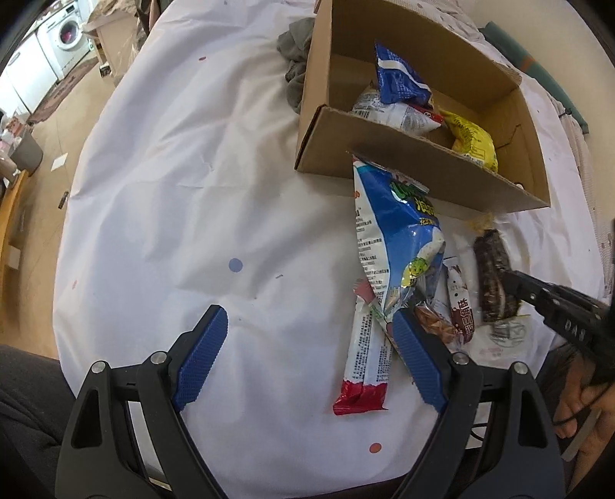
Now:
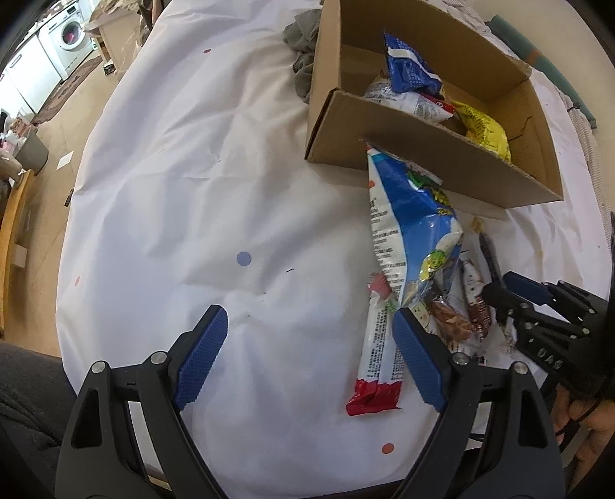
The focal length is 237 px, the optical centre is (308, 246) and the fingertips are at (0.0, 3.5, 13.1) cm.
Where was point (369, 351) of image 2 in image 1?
[355, 353]
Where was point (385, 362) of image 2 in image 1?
[370, 364]
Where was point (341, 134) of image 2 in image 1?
[329, 146]
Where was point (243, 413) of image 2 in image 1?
[237, 413]
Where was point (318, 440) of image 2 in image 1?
[308, 440]
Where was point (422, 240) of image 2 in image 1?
[404, 249]
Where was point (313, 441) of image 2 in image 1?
[303, 441]
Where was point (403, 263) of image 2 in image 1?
[385, 270]
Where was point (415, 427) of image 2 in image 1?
[401, 428]
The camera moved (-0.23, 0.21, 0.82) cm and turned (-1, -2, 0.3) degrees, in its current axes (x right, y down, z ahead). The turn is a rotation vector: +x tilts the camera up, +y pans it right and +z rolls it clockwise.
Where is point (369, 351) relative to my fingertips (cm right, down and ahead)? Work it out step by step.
Same point in image 1: (355, 353)
Lens distortion: small
Without the rotation = (355, 353) rotated by (1, 2, -0.3) degrees = (364, 349)
Parallax in x = 364 - 369 = -5 px, too small to triangulate
Depth by eye ≈ 14.6 cm
Right of the camera ≈ 4.2 cm
Down from the camera ≈ 7.1 cm
From the fingertips = (right, down, depth) - fingertips = (4.2, 7.1, 14.6) - (0.0, 3.5, 13.1) = (4.2, 3.6, 1.5) cm
Between the fingers? no
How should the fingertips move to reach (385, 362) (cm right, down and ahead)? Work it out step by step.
Same point in image 1: (370, 364)
Lens distortion: too large to triangulate
Depth by eye ≈ 14.1 cm
Right of the camera ≈ 5.2 cm
Down from the camera ≈ 7.9 cm
From the fingertips = (right, down, depth) - fingertips = (5.2, 7.9, 14.1) - (0.0, 3.5, 13.1) = (5.2, 4.4, 1.0) cm
Between the fingers? no
